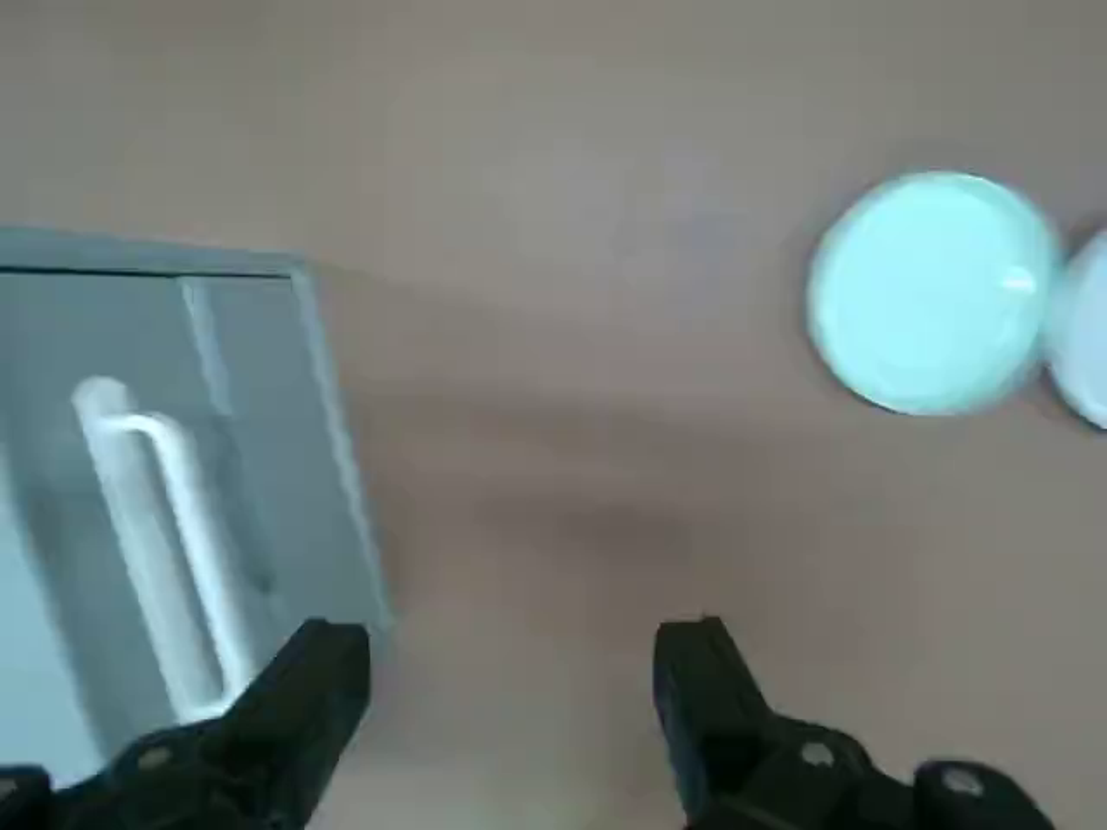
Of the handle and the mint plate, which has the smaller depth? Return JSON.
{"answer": "handle"}
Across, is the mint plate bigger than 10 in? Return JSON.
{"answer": false}
